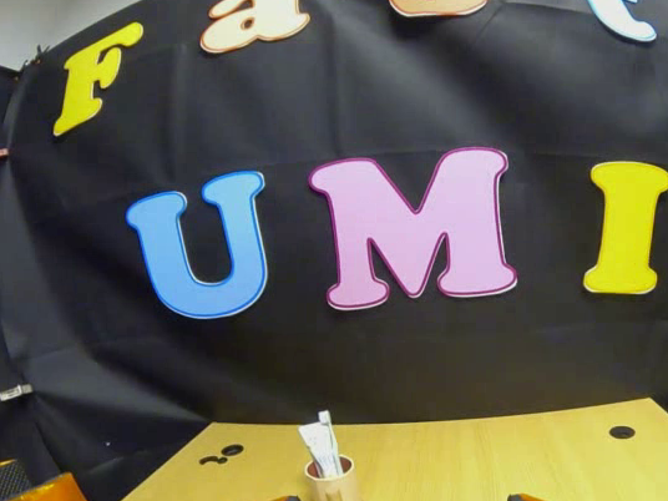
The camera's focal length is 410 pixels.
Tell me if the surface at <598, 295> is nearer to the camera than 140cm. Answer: yes
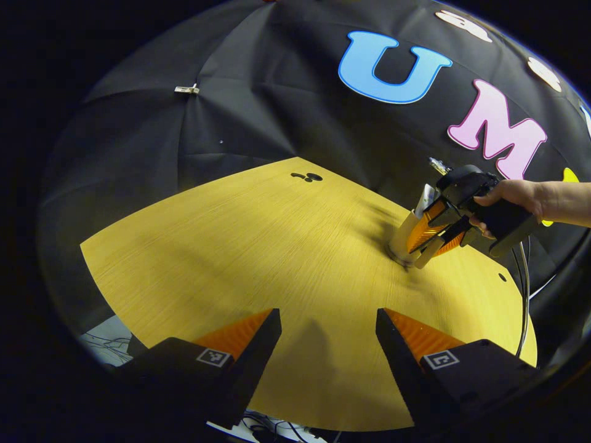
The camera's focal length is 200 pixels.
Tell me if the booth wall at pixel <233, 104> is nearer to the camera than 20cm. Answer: no
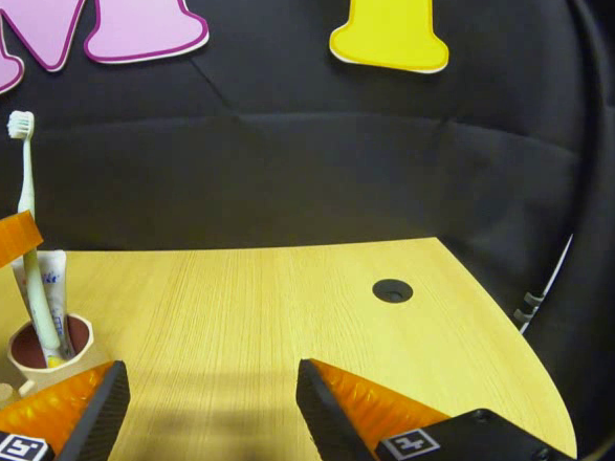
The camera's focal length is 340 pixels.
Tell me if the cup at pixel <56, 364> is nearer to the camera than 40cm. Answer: yes
